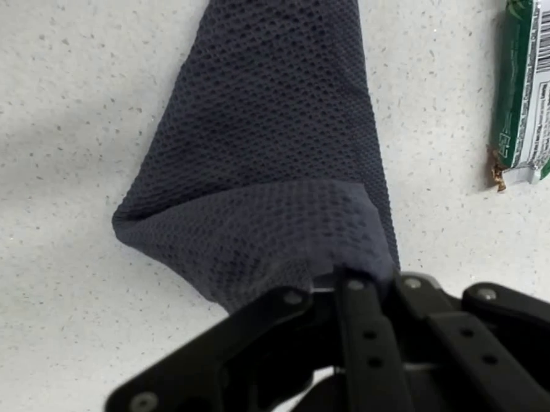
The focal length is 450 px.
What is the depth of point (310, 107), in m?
0.26
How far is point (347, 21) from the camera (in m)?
0.24
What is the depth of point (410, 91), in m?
0.28
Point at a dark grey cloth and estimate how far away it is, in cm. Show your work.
Location: (279, 111)
Edges: (139, 169), (376, 131)
Apparent span = sqrt((376 - 139)**2 + (169 - 131)**2) = 240 px
True span ~ 14.8 cm
Depth = focal length * true span / apparent span = 450 * 14.8 / 240 = 27.8 cm
